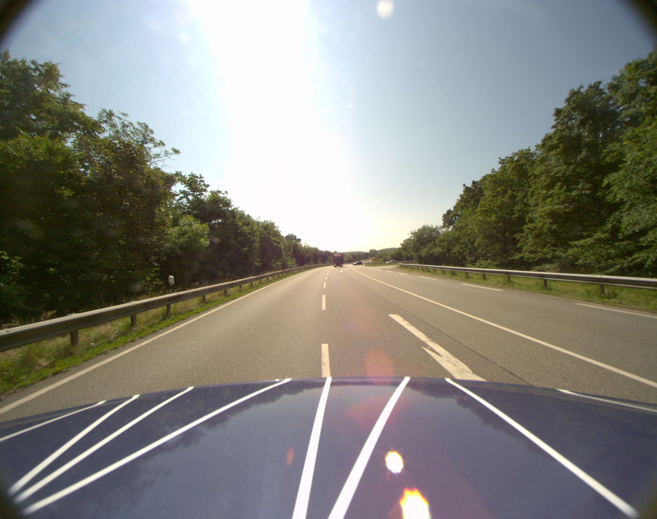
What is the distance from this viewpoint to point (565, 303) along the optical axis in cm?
743

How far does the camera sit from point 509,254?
29.7 m

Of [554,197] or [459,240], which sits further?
[459,240]

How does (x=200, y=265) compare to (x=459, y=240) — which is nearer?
(x=200, y=265)

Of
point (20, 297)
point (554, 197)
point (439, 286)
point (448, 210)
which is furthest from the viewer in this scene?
point (448, 210)

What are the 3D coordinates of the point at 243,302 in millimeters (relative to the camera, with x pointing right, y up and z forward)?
(-3495, -1660, 9377)

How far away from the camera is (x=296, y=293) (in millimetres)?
12138

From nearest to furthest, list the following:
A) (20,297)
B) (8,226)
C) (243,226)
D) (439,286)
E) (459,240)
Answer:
(20,297)
(8,226)
(439,286)
(243,226)
(459,240)

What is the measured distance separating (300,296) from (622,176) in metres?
13.7

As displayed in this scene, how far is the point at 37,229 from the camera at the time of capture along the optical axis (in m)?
7.50

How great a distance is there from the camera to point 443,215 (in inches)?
2239

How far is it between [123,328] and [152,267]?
935cm

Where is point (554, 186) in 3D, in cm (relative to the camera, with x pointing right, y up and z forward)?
(1637, 552, 1681)

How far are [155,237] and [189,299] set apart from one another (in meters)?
5.94

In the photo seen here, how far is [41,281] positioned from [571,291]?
21.1 m

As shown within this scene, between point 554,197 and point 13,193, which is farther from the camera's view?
point 554,197

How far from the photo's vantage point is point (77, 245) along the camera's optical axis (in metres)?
7.24

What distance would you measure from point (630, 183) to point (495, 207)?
19364 millimetres

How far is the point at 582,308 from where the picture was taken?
6.81 metres

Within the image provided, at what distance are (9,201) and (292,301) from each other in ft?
30.4

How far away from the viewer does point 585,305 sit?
715 centimetres

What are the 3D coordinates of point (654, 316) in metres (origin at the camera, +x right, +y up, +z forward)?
(8.00, -1.33, 5.68)

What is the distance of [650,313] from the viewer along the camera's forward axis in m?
5.83
